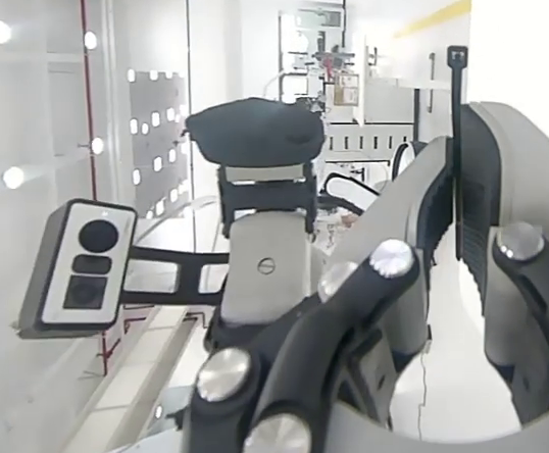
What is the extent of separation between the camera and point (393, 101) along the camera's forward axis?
360.0cm

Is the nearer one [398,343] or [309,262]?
[398,343]

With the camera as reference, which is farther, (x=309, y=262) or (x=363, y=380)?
(x=309, y=262)

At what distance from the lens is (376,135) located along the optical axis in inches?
147.40

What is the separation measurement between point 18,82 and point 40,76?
0.30m

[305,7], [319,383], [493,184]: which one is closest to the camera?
[319,383]

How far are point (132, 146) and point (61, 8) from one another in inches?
73.90

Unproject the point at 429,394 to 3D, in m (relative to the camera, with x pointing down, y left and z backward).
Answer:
(1.350, -1.231, -3.777)

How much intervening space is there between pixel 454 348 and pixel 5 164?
5.18 meters

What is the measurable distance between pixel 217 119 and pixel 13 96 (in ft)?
21.87

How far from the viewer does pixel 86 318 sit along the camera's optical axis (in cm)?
28.7

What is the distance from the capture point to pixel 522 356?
81mm

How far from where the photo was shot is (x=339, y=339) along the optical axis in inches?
3.10

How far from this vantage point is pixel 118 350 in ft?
24.87

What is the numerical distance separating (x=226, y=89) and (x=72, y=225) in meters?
7.08

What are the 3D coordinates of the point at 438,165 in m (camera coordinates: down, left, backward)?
(-0.014, -0.039, -0.107)

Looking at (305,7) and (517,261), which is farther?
(305,7)

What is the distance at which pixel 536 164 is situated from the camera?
89 mm

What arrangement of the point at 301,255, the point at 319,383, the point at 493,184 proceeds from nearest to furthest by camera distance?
the point at 319,383, the point at 493,184, the point at 301,255

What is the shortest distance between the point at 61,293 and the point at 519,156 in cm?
24.6

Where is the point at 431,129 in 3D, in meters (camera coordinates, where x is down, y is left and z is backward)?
(-0.717, -1.143, -3.288)

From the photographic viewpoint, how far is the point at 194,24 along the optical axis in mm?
6859

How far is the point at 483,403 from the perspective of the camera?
2.53m
